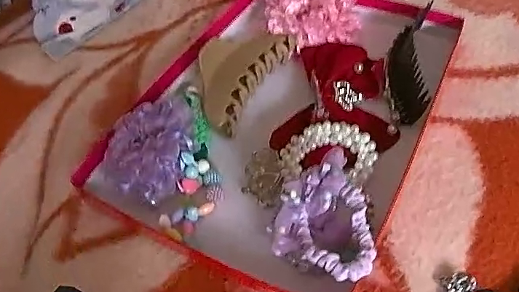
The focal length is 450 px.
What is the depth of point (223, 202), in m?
0.304
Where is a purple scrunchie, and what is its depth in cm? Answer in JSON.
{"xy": [147, 143], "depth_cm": 30.3}
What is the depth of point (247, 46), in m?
0.368
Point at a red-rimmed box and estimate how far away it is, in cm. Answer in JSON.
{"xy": [232, 242], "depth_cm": 28.2}
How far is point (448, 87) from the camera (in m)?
0.345
